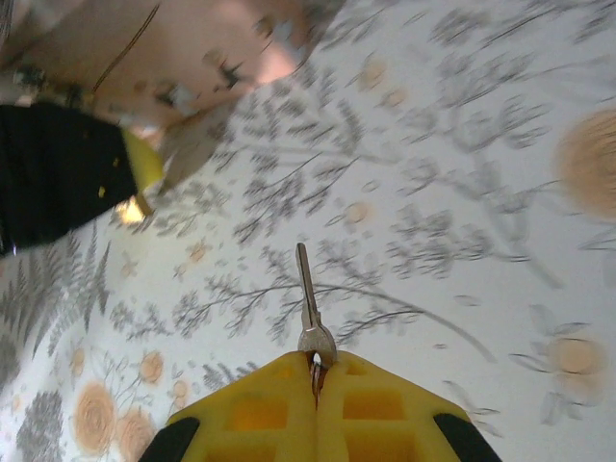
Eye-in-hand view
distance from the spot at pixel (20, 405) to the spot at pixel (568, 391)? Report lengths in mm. The distance is about 337 millimeters.
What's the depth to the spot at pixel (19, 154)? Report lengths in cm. Close to 15.7 centimeters.
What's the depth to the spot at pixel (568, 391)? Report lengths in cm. 11.7 centimeters from the camera.
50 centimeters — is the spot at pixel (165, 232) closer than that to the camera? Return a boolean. true
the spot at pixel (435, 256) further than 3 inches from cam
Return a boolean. true
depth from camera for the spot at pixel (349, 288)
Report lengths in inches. Around 6.3 inches.
